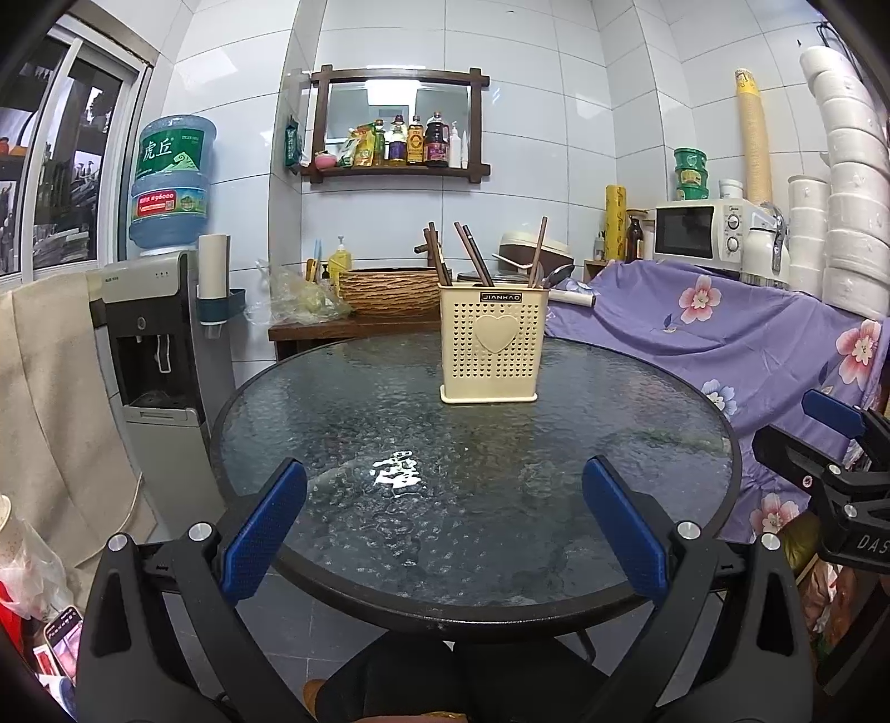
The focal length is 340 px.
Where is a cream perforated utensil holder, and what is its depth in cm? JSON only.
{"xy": [490, 345], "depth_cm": 43.7}
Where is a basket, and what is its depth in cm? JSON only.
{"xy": [389, 289], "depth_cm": 98.8}
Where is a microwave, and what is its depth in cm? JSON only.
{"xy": [701, 231], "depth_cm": 88.1}
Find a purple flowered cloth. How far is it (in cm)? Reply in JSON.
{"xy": [723, 338], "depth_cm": 69.7}
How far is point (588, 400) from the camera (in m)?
0.47
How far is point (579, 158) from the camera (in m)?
1.36
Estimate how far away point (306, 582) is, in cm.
18.4
